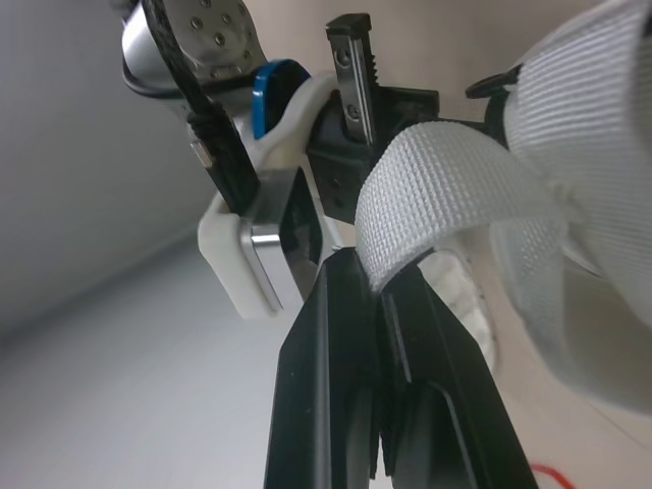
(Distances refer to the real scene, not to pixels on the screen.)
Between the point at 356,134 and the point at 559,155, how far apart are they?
0.082 m

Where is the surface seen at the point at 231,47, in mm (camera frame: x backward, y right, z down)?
(-199, -48, -95)

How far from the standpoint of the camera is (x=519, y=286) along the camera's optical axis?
84 mm

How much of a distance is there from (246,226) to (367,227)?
5.6 centimetres

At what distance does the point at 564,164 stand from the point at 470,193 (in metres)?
0.035

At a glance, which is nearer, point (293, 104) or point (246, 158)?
point (246, 158)

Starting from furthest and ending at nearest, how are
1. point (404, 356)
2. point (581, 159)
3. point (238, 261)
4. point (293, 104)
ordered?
point (293, 104) → point (238, 261) → point (581, 159) → point (404, 356)

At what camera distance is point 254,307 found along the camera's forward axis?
137mm

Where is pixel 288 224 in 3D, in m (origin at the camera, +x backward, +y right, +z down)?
(-0.129, -0.013, -0.005)

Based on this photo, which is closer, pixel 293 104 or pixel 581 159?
pixel 581 159

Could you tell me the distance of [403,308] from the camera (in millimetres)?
64

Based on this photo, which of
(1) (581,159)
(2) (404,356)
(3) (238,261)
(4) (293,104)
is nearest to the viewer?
(2) (404,356)

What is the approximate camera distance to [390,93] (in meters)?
0.157

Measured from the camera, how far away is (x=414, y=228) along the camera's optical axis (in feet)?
0.214

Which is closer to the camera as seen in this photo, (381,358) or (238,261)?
(381,358)

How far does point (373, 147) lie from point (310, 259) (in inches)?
1.89

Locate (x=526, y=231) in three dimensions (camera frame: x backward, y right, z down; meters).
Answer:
(-0.077, 0.038, -0.001)

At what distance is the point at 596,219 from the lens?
88 mm

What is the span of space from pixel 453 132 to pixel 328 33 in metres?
0.083

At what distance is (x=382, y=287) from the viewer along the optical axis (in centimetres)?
6.8

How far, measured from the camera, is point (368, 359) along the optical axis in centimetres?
6.0

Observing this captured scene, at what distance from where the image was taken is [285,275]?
0.420ft

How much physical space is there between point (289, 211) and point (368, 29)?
0.222 feet
